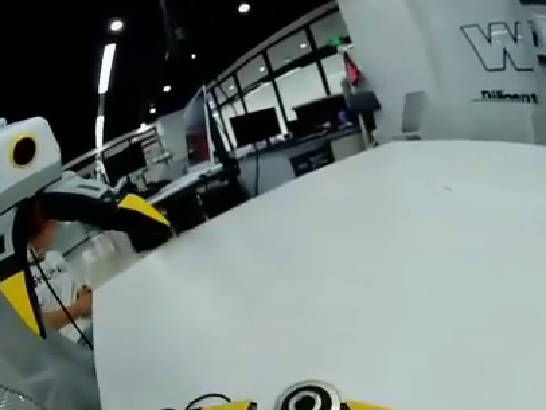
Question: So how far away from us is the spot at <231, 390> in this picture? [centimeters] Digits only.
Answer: 18.2

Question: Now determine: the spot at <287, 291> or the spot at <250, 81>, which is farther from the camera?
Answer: spot at <250, 81>

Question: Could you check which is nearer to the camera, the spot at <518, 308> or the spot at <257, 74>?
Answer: spot at <518, 308>

